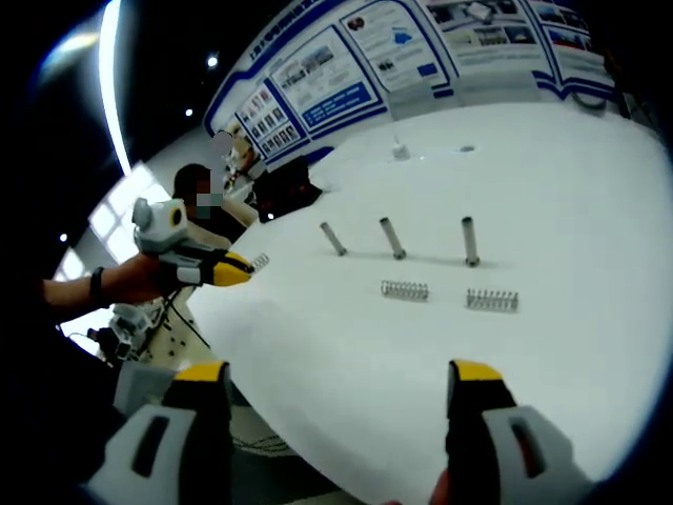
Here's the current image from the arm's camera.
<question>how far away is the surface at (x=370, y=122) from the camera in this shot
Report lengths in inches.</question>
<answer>81.4 in</answer>
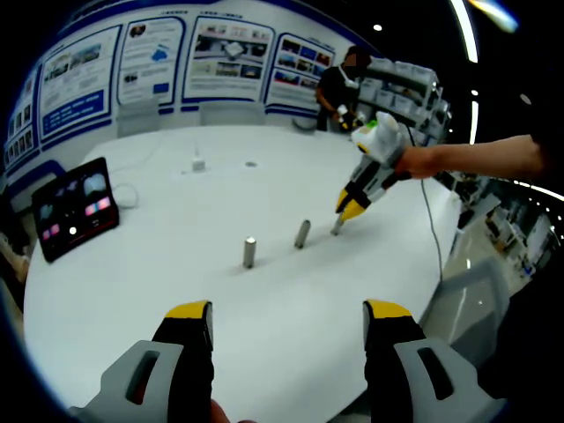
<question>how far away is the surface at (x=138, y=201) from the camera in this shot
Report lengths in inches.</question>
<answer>12.7 in</answer>
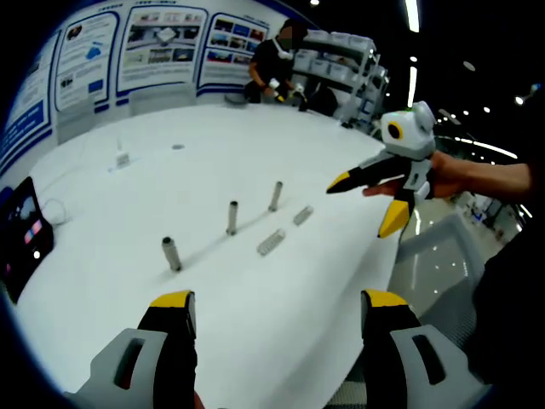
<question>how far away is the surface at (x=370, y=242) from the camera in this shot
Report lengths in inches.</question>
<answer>12.6 in</answer>
